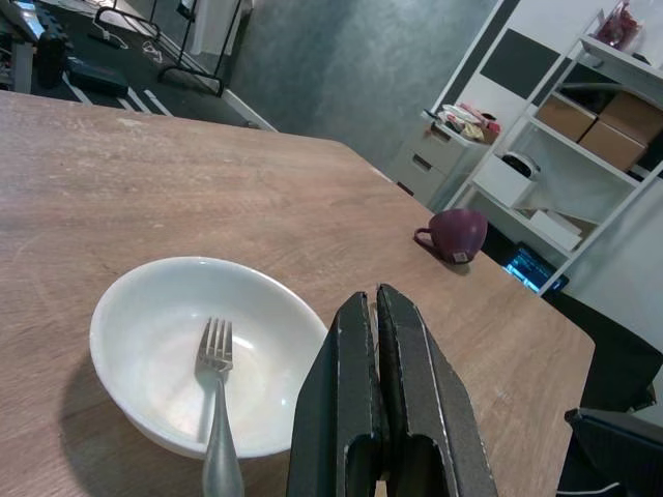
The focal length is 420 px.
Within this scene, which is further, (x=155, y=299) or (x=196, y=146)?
(x=196, y=146)

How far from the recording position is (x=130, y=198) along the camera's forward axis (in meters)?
0.401

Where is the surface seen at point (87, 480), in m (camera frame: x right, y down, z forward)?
(-0.120, 0.113, 0.202)

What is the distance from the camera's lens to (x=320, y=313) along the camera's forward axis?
403mm

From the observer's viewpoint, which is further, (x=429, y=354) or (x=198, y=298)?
(x=198, y=298)

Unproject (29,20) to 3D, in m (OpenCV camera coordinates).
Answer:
(-0.860, -0.641, 1.181)

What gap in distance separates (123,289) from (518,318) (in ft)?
1.834

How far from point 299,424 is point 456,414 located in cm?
2.6

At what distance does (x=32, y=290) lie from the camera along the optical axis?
0.270m

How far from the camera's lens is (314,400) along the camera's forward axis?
0.073 metres

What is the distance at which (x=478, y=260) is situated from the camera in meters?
0.752

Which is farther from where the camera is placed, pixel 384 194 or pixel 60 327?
pixel 384 194

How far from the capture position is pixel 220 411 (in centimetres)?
21.9

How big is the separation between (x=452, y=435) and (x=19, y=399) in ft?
0.789

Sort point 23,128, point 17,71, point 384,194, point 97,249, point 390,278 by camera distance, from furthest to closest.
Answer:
1. point 17,71
2. point 384,194
3. point 390,278
4. point 23,128
5. point 97,249

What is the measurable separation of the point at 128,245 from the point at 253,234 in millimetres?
138

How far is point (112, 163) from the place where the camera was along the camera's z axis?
0.435m

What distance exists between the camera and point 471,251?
2.139ft

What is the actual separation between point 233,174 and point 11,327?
0.344 meters

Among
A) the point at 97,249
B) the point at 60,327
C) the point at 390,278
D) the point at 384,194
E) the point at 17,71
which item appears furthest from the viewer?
the point at 17,71

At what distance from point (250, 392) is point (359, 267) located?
0.262m

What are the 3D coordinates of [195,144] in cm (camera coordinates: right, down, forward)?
(-18.9, -14.0, 56.6)

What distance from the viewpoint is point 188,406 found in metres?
0.249
